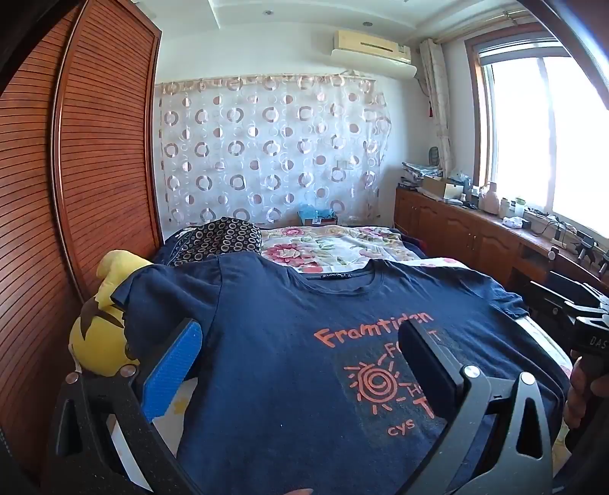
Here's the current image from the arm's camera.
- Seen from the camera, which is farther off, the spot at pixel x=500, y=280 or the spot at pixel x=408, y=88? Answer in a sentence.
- Out of the spot at pixel x=500, y=280 and the spot at pixel x=408, y=88, the one further from the camera is the spot at pixel x=408, y=88.
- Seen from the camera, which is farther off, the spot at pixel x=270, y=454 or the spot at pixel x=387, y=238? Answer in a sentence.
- Out of the spot at pixel x=270, y=454 and the spot at pixel x=387, y=238, the one further from the camera is the spot at pixel x=387, y=238.
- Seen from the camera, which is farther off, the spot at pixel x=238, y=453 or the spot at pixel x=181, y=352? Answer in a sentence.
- Out of the spot at pixel x=238, y=453 and the spot at pixel x=181, y=352, the one further from the camera is the spot at pixel x=238, y=453.
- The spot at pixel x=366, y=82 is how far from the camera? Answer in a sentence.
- In this image, the depth of the spot at pixel x=366, y=82 is roughly 173 centimetres.
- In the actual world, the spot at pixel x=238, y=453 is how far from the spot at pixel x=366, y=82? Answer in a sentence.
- From the spot at pixel x=238, y=453 to the spot at pixel x=366, y=82 it is 251 centimetres.
